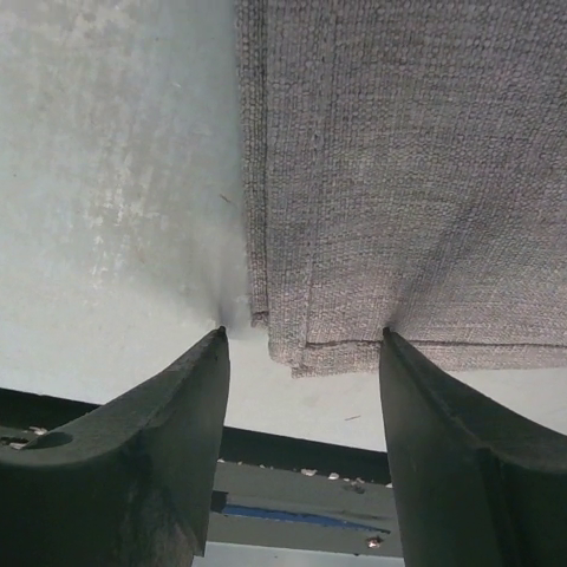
Operator: how far forward must the claw go to be level with the cloth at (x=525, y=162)
Measure in inches. Tell me briefly.
Robot: About 0.2 inches.
Operator: Before grasping the cloth, does the gripper need to go left?
Robot: No.
